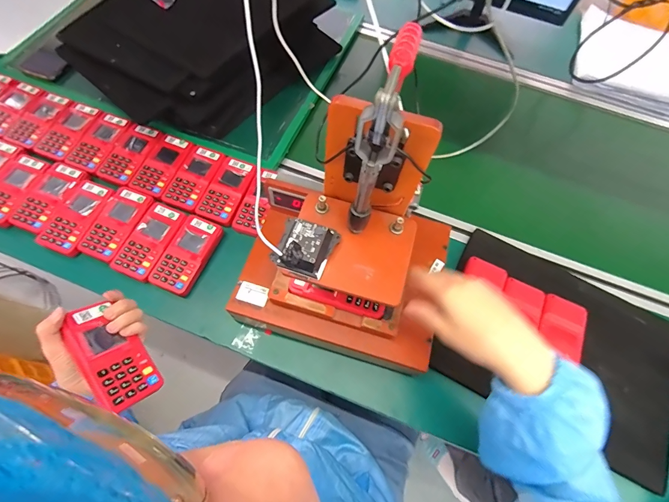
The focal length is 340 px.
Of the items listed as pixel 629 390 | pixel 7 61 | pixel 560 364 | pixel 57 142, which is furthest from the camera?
pixel 7 61

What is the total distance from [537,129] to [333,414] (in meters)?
0.874

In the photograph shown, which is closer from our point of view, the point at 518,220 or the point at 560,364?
the point at 560,364

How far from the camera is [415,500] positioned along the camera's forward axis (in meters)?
1.046

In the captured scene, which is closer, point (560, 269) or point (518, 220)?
point (560, 269)

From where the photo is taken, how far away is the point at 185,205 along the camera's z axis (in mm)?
555

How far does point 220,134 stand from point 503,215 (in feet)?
2.880

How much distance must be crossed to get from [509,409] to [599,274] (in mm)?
402

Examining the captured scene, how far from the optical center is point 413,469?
1091 mm

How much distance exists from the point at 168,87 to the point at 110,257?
281mm

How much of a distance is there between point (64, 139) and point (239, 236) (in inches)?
14.04

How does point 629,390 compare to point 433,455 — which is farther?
point 433,455

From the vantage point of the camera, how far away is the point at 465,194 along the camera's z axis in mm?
1073

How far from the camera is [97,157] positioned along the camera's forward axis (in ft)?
1.900

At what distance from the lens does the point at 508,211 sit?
3.498 ft

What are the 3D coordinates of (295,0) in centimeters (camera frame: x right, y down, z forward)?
(-7.3, -46.7, 63.7)

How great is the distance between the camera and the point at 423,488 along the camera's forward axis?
1048 mm

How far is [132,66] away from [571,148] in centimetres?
102.1

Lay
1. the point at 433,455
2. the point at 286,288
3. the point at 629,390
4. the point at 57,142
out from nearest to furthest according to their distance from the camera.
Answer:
the point at 286,288
the point at 629,390
the point at 57,142
the point at 433,455

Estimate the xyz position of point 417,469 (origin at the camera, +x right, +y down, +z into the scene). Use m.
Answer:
(0.264, 0.692, 1.083)

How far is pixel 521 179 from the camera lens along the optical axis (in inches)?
39.56

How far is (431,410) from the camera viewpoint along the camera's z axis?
458mm

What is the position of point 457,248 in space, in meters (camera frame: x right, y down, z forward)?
(0.207, -0.004, 0.572)
